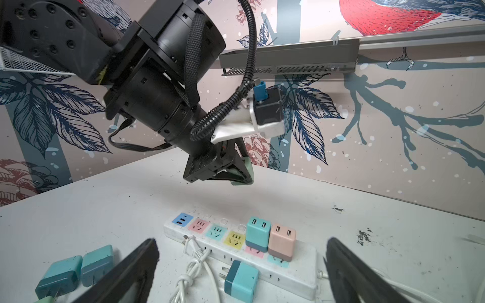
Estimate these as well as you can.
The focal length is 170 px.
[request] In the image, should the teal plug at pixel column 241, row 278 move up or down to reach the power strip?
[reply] up
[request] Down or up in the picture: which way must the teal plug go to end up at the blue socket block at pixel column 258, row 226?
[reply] up
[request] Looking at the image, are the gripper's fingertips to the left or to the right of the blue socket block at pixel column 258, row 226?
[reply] left
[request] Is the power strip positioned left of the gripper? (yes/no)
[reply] yes
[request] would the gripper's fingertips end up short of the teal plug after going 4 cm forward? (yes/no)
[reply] yes
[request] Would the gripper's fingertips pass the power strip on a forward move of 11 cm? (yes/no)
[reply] no
